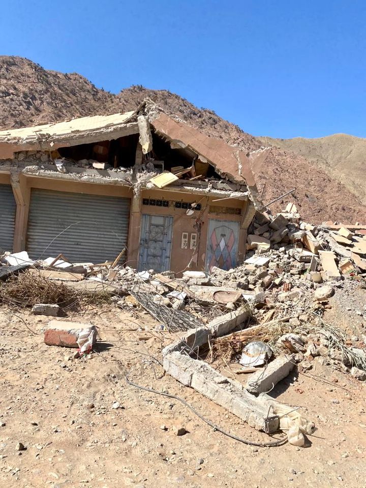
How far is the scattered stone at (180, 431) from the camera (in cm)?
405.5
